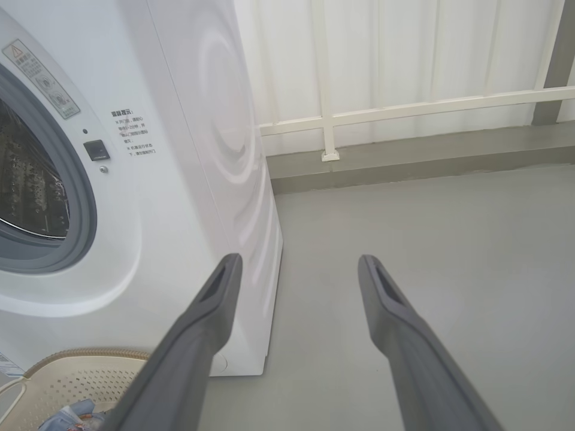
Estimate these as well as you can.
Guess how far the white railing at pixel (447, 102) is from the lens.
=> around 113.6 cm
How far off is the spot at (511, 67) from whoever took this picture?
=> around 106.1 cm
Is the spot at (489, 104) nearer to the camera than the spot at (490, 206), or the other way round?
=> the spot at (490, 206)
